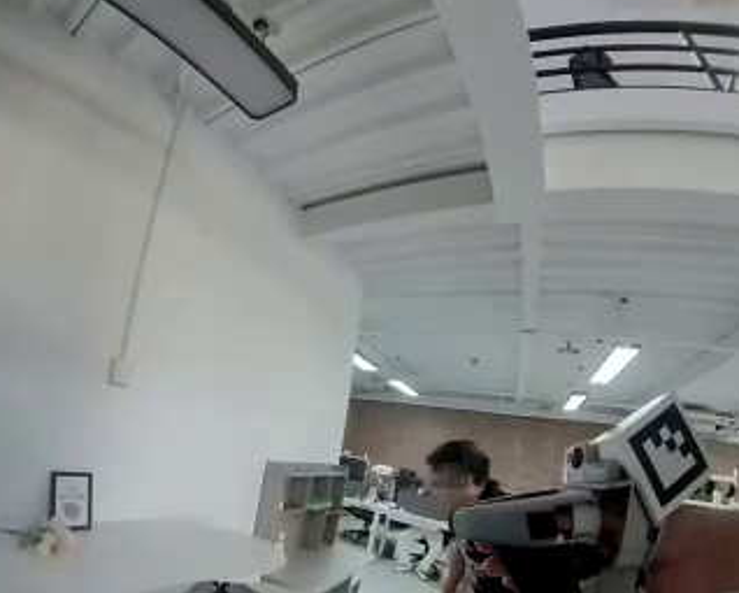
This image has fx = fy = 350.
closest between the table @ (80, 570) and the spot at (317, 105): table @ (80, 570)
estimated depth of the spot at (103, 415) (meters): 0.91
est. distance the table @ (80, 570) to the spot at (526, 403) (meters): 6.79
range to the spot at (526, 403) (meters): 6.22
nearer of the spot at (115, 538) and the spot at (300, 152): spot at (115, 538)
